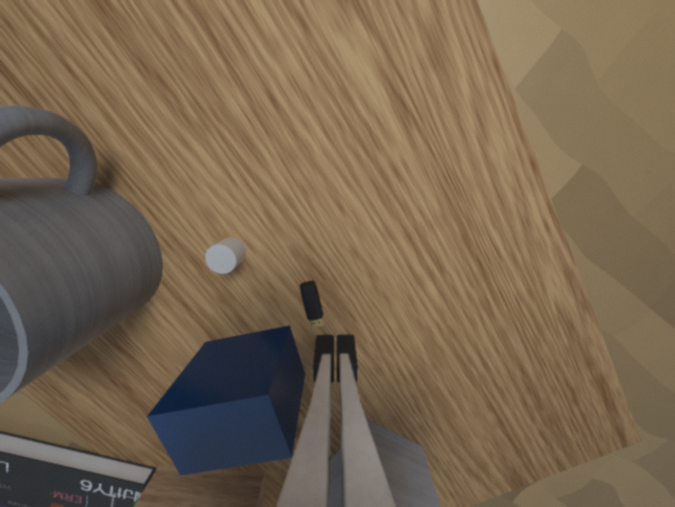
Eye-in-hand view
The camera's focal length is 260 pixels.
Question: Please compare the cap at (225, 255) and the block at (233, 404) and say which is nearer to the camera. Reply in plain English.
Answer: It's the block.

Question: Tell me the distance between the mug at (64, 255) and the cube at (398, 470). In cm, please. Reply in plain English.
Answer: Straight line: 22.5 cm.

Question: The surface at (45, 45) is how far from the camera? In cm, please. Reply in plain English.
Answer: 12.9 cm.

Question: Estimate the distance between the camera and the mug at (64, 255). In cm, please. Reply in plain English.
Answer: 10.6 cm from the camera.

